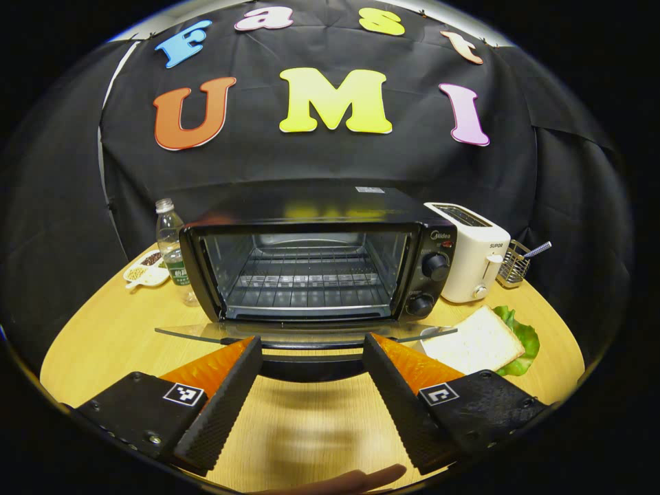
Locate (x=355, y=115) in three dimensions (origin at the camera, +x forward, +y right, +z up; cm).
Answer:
(56.9, 8.8, 47.0)

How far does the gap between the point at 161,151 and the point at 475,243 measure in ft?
2.92

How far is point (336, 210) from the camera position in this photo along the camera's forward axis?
0.853 ft

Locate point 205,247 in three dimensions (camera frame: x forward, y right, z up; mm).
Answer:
(236, -150, 1)

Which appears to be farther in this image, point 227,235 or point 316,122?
point 316,122

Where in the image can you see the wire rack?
(305, 282)

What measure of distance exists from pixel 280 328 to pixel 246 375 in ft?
0.62

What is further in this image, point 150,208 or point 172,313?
point 150,208

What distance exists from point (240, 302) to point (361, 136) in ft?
2.04

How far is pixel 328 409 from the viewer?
0.616ft

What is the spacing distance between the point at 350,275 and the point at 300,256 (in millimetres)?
114

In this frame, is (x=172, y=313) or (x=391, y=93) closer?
(x=172, y=313)

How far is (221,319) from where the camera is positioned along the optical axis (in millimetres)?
284

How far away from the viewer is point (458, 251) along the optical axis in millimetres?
316

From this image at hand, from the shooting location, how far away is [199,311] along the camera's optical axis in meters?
0.33

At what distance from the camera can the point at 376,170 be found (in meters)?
0.65

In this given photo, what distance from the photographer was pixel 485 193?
0.64m

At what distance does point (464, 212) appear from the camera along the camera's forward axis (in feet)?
1.32
